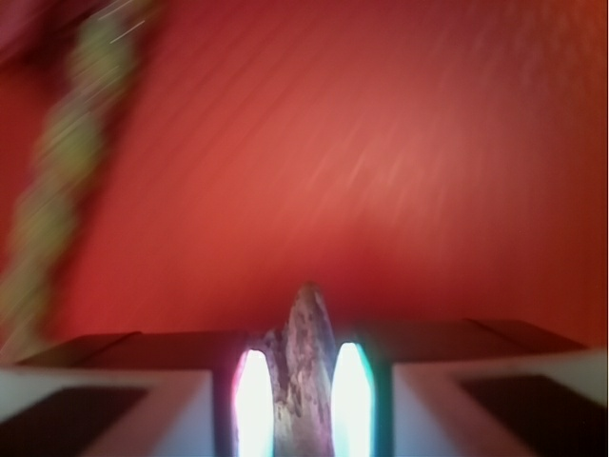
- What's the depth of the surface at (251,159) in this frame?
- Somewhere near 11 centimeters.
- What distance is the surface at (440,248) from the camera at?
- That's 10 centimeters.
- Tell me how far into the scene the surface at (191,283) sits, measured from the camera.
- Its depth is about 11 centimeters.
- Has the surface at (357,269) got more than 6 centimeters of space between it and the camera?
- Yep
